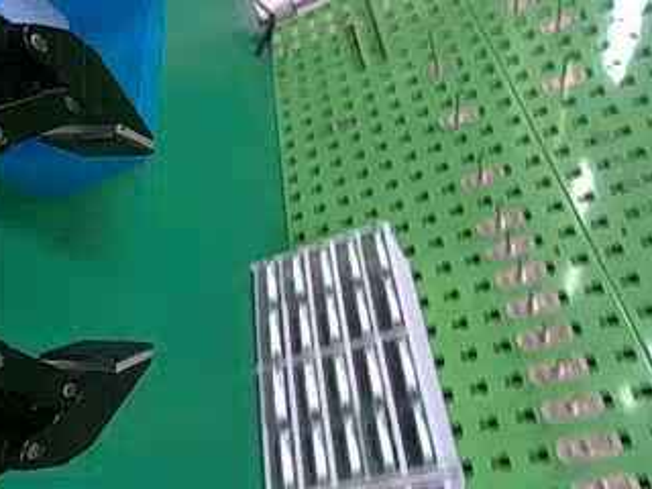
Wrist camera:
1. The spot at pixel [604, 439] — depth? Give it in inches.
Approximately 21.3 in.
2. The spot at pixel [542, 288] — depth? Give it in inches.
Approximately 25.7 in.
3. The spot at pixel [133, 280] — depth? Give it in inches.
Approximately 17.2 in.
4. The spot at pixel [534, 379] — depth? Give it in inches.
Approximately 23.7 in.
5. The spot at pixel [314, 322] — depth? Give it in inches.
Approximately 23.6 in.
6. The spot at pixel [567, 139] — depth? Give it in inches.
Approximately 29.4 in.
